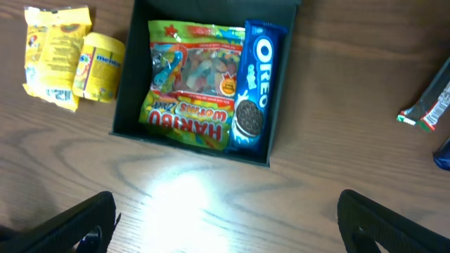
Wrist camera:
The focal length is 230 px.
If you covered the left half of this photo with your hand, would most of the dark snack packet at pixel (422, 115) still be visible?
Yes
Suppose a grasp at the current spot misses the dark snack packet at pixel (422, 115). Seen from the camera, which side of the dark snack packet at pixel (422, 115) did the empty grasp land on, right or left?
Left
